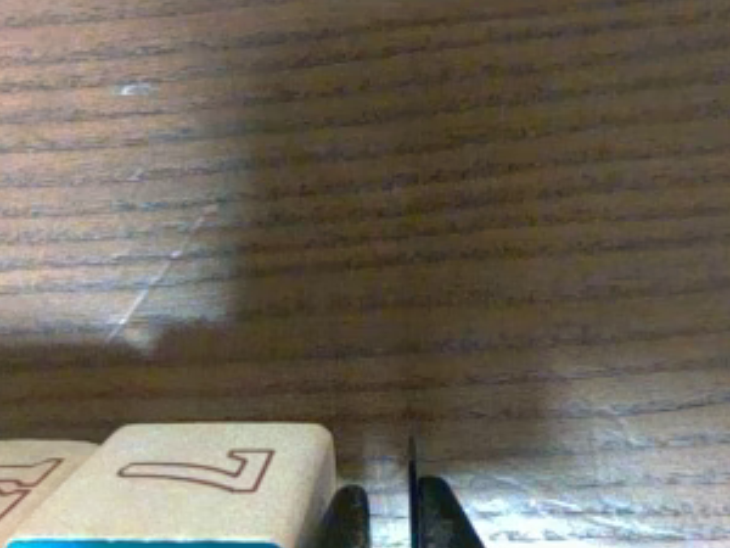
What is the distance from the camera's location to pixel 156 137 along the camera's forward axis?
100 mm

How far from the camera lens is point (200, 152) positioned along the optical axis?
100 mm

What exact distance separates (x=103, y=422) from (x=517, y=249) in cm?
6.0

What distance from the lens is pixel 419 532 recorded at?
0.084m

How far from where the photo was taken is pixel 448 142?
0.097 meters

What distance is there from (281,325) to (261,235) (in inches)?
0.47

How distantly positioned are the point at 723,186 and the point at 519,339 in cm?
3.1

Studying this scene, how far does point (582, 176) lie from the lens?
0.314 feet

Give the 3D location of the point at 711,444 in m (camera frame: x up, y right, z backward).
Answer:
(-0.022, 0.044, -0.100)

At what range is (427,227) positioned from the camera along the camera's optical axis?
0.099 metres

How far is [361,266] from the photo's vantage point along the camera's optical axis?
0.329 ft

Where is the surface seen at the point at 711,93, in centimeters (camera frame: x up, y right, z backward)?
(2.1, 4.1, -9.2)

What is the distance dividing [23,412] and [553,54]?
84mm

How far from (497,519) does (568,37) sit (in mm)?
62

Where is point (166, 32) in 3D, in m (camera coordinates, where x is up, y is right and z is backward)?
(0.030, -0.024, -0.097)

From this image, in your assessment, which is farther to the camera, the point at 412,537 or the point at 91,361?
the point at 91,361

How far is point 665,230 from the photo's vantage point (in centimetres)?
9.6

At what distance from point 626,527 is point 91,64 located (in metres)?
0.091

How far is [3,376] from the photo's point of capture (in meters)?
0.108

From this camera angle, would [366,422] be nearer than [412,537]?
No
